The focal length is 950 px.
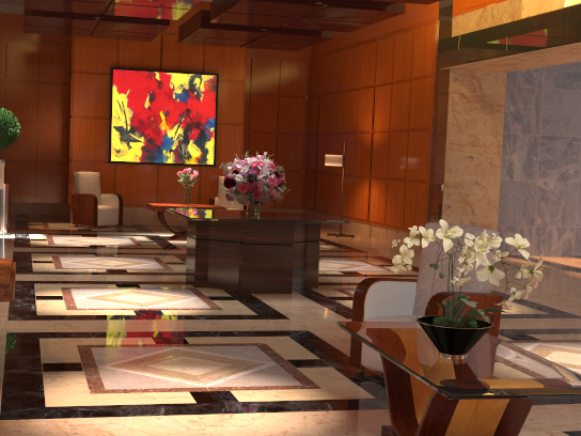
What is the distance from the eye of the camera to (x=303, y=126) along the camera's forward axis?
20.6 m

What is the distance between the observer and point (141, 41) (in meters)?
17.3

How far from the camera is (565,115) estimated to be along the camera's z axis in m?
14.7

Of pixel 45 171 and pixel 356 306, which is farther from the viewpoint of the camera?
pixel 45 171

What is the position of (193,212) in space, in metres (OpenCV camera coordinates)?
(-1.01, -0.06, 9.85)

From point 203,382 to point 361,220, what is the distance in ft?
38.9

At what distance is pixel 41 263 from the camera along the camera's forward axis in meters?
11.0

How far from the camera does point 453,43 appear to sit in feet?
44.8

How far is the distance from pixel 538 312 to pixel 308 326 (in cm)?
253

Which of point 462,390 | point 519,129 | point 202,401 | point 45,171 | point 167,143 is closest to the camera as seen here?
point 462,390

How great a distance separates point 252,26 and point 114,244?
4.06 m

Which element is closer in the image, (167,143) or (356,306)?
(356,306)

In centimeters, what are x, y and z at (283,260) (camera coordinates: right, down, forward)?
(-7, 42, 937)

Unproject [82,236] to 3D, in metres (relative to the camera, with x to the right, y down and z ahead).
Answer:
(-3.25, 0.29, 14.67)

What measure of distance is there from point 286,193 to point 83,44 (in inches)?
225

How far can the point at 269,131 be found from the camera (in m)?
20.4

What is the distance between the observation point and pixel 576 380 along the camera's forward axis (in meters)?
3.86

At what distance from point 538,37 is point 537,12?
0.42 metres

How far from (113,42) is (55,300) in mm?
9757

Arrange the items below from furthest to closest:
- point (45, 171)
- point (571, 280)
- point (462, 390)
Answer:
point (45, 171), point (571, 280), point (462, 390)

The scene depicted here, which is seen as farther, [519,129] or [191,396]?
[519,129]

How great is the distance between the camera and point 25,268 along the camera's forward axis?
1047 centimetres

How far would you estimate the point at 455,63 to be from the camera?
13.6 metres
